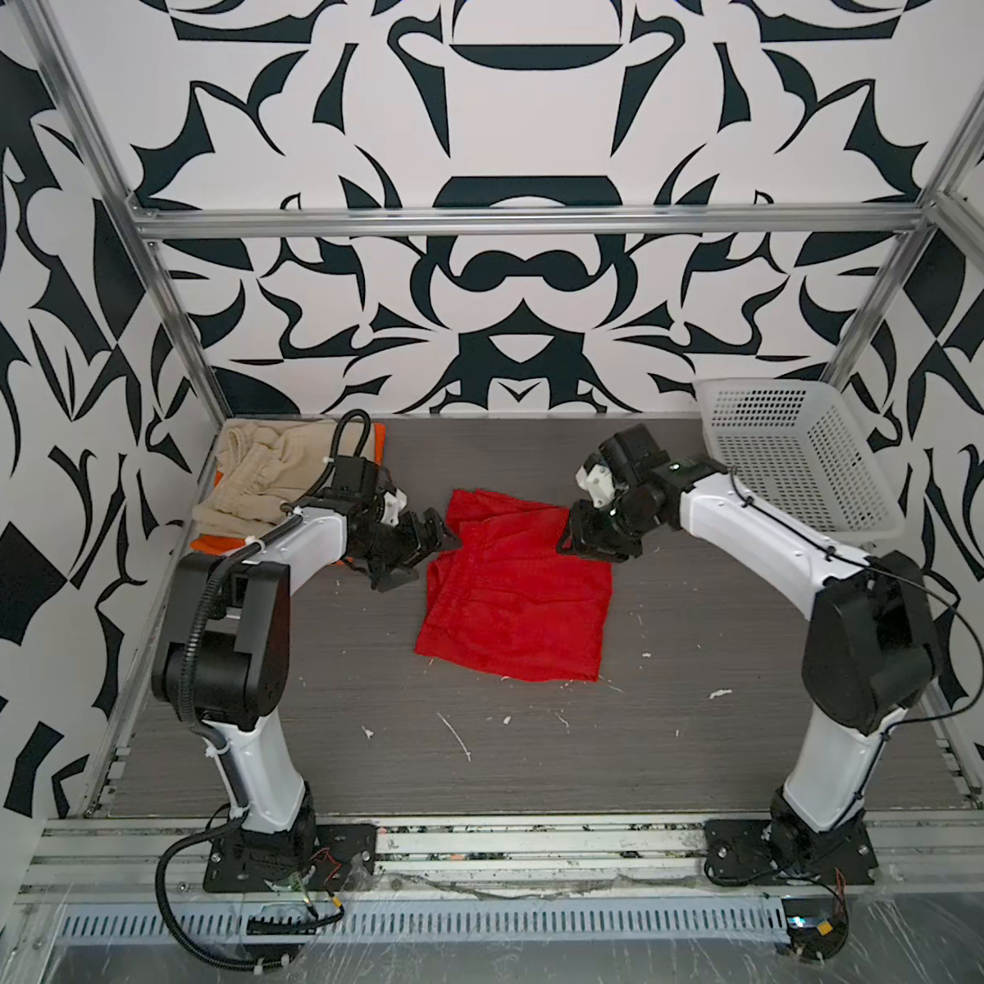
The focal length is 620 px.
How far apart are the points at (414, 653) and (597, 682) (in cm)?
27.0
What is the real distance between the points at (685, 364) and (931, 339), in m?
0.39
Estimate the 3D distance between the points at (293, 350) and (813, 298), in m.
0.94
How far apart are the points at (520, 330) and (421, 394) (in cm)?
25.0
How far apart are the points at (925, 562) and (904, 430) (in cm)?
21.6
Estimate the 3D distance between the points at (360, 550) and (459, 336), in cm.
50.3
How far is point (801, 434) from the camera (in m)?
1.20
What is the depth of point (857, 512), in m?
1.05
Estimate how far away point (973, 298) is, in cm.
87.7
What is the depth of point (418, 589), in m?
0.98
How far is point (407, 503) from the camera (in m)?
0.95
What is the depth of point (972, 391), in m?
0.88
